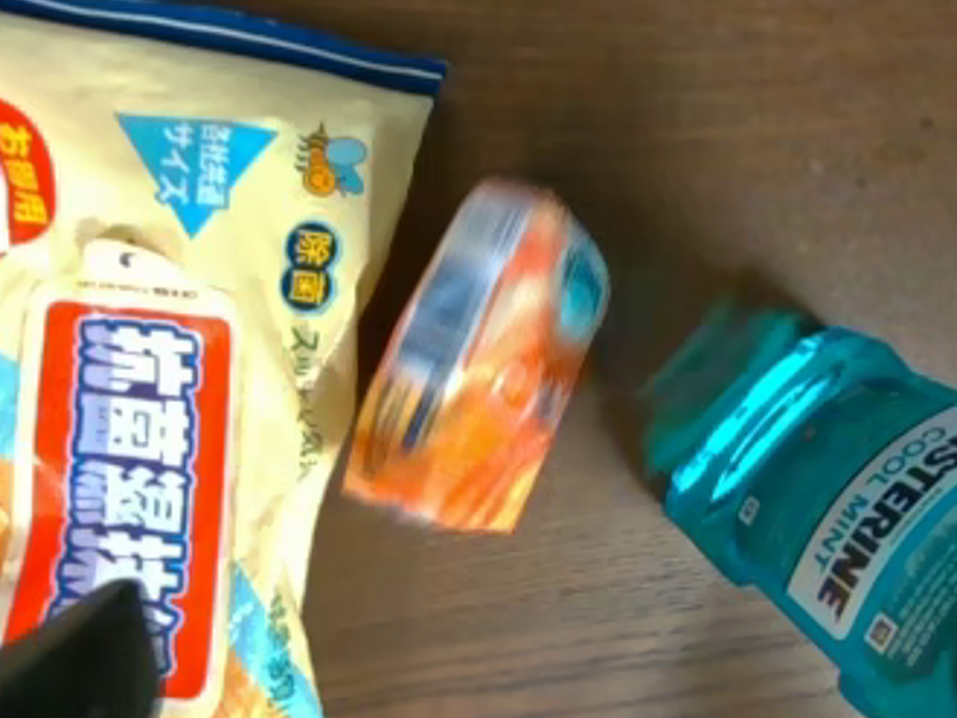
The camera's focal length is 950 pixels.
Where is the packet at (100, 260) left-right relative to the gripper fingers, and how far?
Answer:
9.9 cm to the left.
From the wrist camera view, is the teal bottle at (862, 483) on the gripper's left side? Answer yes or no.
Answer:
No.
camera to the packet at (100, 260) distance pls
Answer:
Around 20.2 cm.
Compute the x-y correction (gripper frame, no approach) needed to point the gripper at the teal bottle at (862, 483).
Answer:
6.7 cm to the right and 5.9 cm down.
